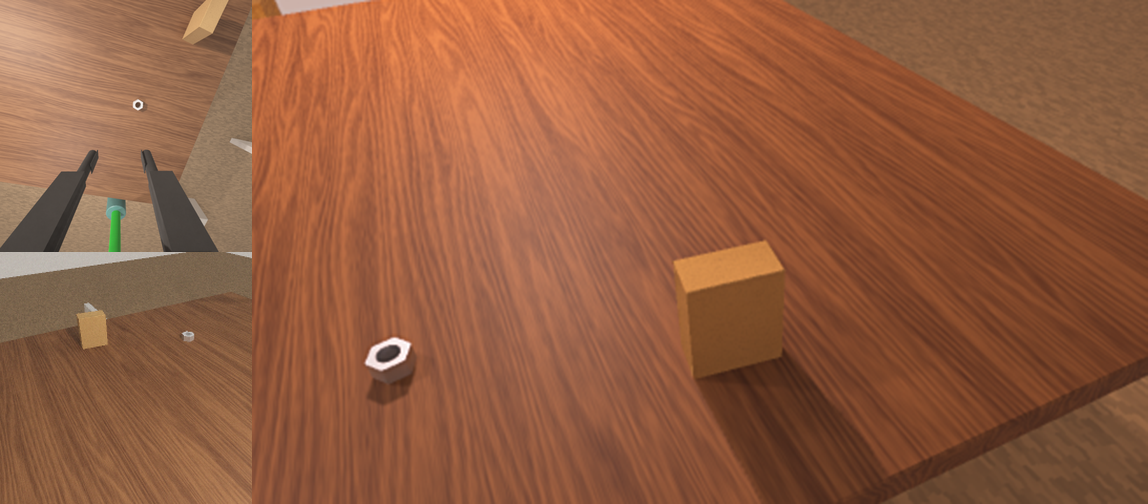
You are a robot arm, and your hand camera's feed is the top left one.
Q1. Which has the lower depth value, the box near [204, 20] or the nut near [140, 106]? Tell me briefly.
A1. The box.

Q2. Which has the lower depth value, the point at [207, 33] or the point at [2, 126]? Tell me briefly.
A2. The point at [207, 33].

Q3. Which has the lower depth value, the point at [134, 143] or the point at [73, 87]? Tell me briefly.
A3. The point at [73, 87].

Q4. Which has the lower depth value, the point at [182, 158] or the point at [50, 116]? Tell me briefly.
A4. The point at [50, 116].

